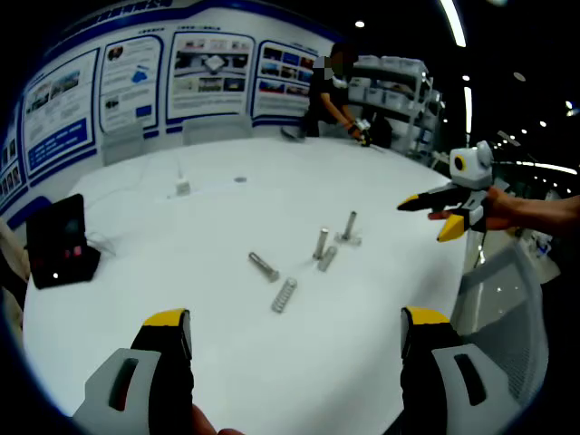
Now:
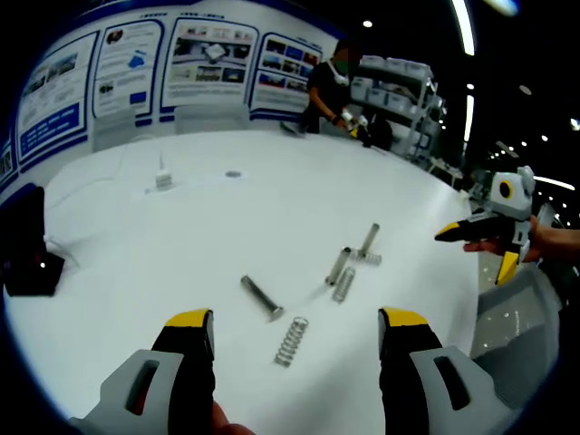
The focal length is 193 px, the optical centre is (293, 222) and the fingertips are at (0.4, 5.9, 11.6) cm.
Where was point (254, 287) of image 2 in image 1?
[258, 260]
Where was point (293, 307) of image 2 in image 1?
[286, 273]
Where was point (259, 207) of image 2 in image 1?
[264, 204]
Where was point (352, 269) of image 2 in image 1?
[334, 248]
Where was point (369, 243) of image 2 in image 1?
[350, 228]
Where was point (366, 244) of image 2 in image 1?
[348, 229]
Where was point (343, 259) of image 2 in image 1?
[323, 237]
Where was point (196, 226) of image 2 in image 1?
[213, 221]
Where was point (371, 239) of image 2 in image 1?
[351, 224]
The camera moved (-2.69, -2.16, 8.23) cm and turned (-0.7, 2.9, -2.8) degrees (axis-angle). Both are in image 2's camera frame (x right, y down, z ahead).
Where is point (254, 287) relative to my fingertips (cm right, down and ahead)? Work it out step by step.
Same point in image 1: (258, 260)
Lens distortion: too large to triangulate
Estimated depth ≈ 19.6 cm
Right of the camera ≈ -4.2 cm
Down from the camera ≈ 7.1 cm
From the fingertips = (right, down, depth) − fingertips = (-4.2, 7.1, 19.6) − (0.4, 5.9, 11.6) = (-4.6, 1.2, 8.0) cm
Between the fingers? no
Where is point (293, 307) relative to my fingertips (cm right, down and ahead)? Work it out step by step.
Same point in image 1: (286, 273)
Lens distortion: too large to triangulate
Estimated depth ≈ 19.7 cm
Right of the camera ≈ 0.0 cm
Down from the camera ≈ 9.4 cm
From the fingertips = (right, down, depth) − fingertips = (0.0, 9.4, 19.7) − (0.4, 5.9, 11.6) = (-0.4, 3.5, 8.1) cm
Between the fingers? no
